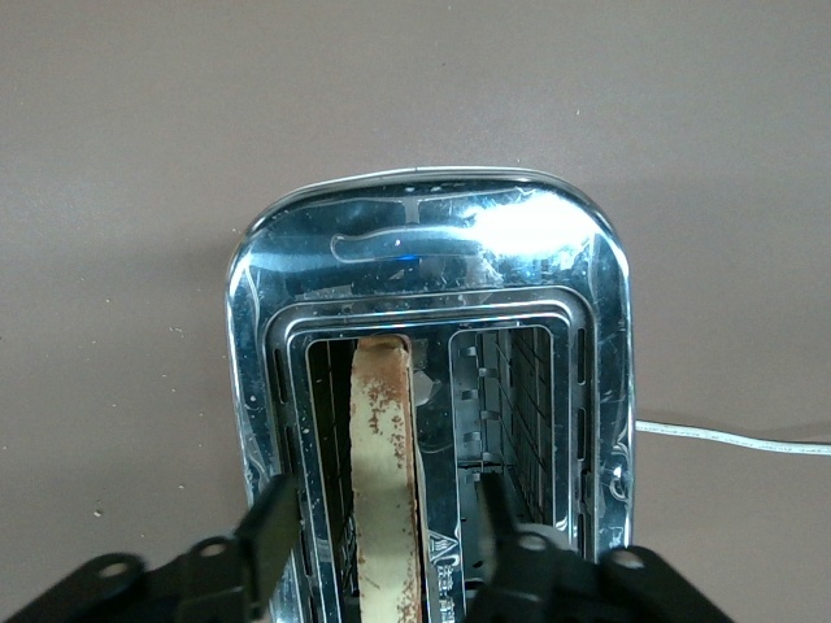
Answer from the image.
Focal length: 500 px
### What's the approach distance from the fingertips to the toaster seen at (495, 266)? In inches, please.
Approx. 0.8 in.

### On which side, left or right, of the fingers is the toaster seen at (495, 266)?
Right, that's it.

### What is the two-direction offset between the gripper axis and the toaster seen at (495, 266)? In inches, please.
It's 1.5 in right and 2.9 in up.

